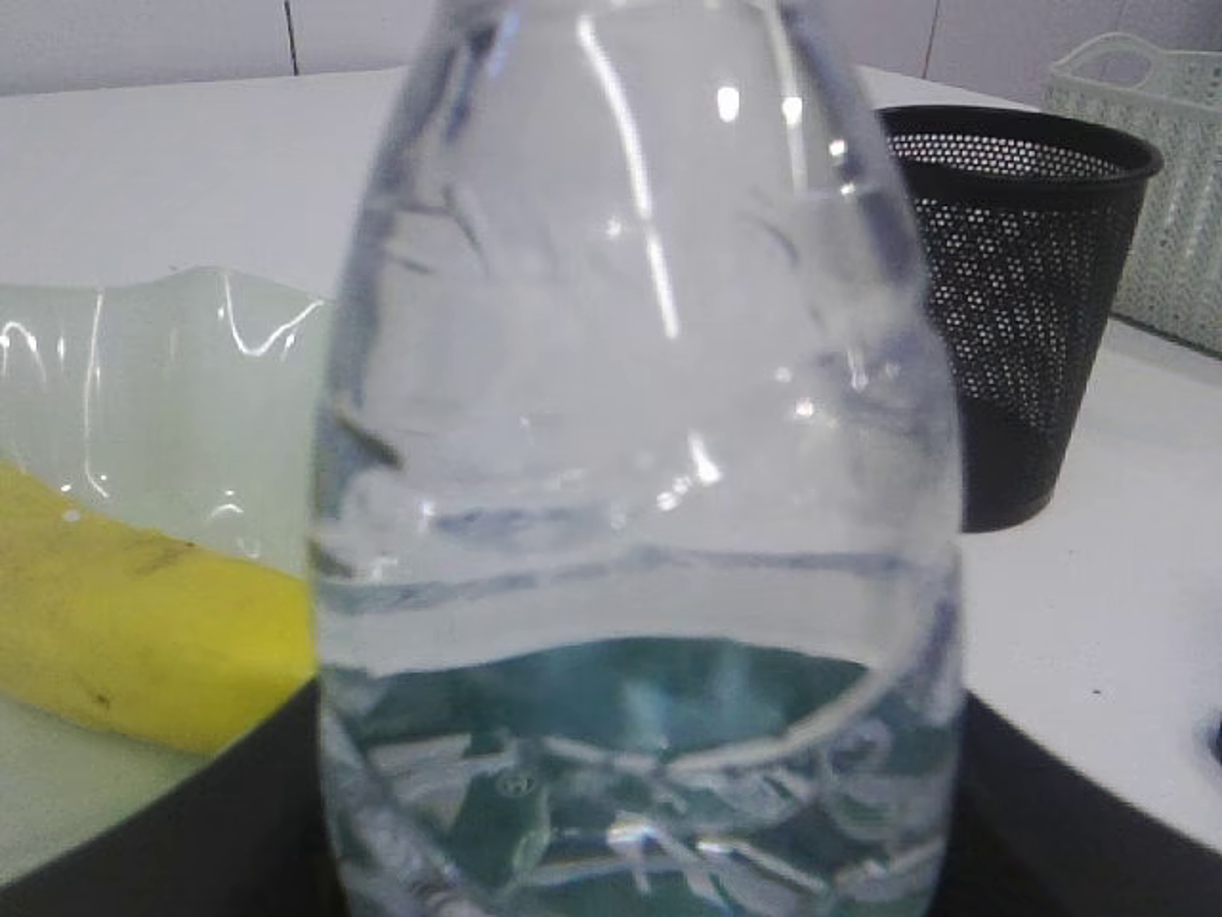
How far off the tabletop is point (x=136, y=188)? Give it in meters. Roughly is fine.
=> around 0.00 metres
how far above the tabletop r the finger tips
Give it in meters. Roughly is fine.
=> around 0.07 metres
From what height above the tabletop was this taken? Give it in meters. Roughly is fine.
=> around 0.16 metres
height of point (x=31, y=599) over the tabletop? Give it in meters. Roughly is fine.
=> around 0.03 metres
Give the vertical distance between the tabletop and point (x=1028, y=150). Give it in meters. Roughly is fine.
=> around 0.09 metres
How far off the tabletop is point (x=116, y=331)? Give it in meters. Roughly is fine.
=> around 0.04 metres
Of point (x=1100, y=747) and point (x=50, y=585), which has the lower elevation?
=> point (x=1100, y=747)
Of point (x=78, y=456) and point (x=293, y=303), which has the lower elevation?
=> point (x=78, y=456)
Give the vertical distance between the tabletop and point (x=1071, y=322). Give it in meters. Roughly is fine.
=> around 0.06 metres
